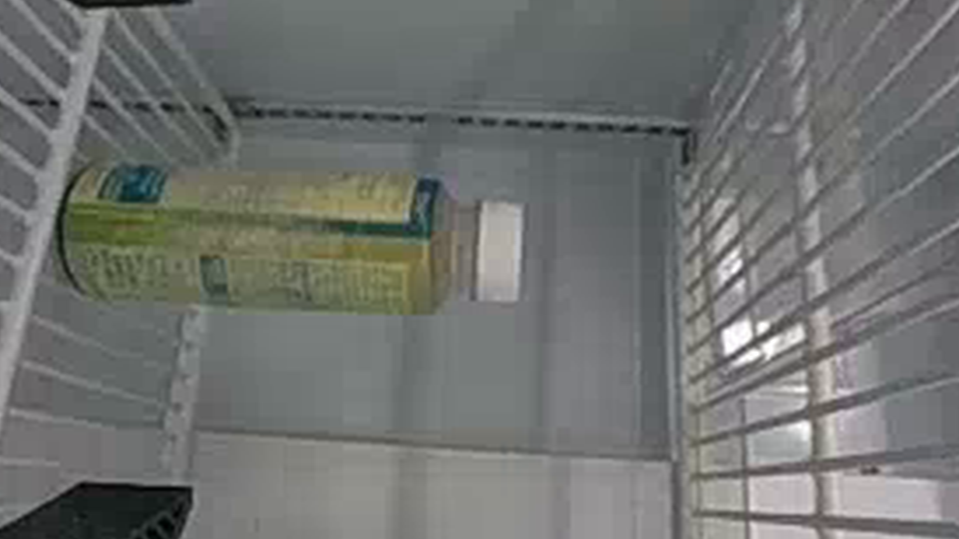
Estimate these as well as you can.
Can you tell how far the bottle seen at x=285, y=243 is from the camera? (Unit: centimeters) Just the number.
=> 28.1
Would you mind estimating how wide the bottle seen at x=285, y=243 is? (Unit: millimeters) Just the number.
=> 52
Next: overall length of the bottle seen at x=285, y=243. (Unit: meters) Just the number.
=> 0.173
